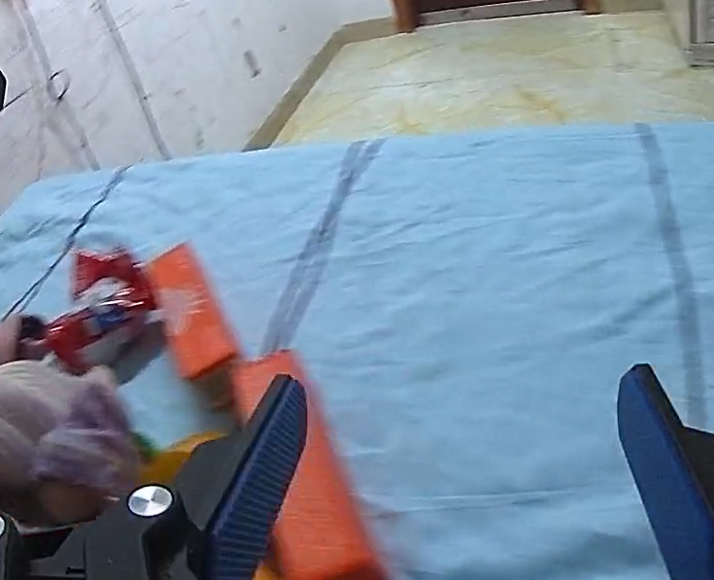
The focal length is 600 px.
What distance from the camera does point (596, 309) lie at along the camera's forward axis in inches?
8.55

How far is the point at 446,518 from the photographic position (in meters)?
0.18

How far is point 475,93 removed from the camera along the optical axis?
6.334ft

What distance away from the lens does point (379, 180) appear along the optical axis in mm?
321

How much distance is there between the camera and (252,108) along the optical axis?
195.2 centimetres

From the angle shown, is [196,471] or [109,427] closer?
[196,471]

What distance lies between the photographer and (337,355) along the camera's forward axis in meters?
0.24

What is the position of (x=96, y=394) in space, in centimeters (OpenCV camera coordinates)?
(-9.3, 3.8, 19.6)

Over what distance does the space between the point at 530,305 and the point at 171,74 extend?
157.5 centimetres

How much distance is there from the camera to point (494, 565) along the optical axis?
6.35 inches

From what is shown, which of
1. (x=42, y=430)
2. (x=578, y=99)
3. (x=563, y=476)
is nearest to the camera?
(x=563, y=476)

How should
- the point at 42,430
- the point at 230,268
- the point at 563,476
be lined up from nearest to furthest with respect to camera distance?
the point at 563,476 < the point at 42,430 < the point at 230,268

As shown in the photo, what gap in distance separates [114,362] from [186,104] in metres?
1.51

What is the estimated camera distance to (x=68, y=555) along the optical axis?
76 mm

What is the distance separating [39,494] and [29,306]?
189mm

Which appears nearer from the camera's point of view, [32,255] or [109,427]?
[109,427]

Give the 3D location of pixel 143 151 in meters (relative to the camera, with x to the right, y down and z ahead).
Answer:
(-0.570, -0.347, 1.467)

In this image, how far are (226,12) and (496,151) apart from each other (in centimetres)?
176.6

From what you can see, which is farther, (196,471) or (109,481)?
(109,481)

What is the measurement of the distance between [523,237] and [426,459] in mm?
113

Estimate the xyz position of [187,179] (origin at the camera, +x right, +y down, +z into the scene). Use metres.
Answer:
(-0.116, -0.072, 0.388)

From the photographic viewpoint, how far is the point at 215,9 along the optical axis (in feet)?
5.64

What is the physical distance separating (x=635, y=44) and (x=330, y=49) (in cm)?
130.1
